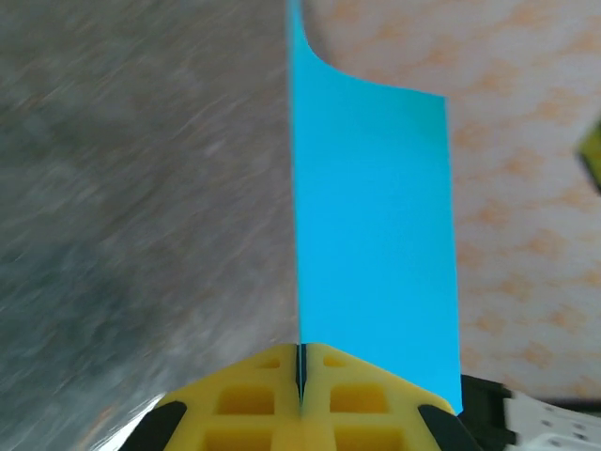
How far from the camera would you say the spot at (577,69) is?
Options: 10.0 cm | 17.4 cm | 52.5 cm | 30.2 cm

52.5 cm

Please determine whether the spot at (51,93) is closer to the camera than the spot at (263,100).
Options: Yes | No

Yes

how far away is the spot at (179,210) from the camera in this shot
Options: 57.4 cm | 30.1 cm | 15.8 cm

30.1 cm

Estimate the camera's range to the spot at (156,140).
Options: 20.5 cm | 29.7 cm

29.7 cm

Tell me the distance between the spot at (347,396) and the spot at (156,140).
Options: 48.0 cm | 27.7 cm

27.7 cm

How far away from the viewer does the spot at (347,396) sit?
Options: 7.1 cm | 4.0 cm

7.1 cm

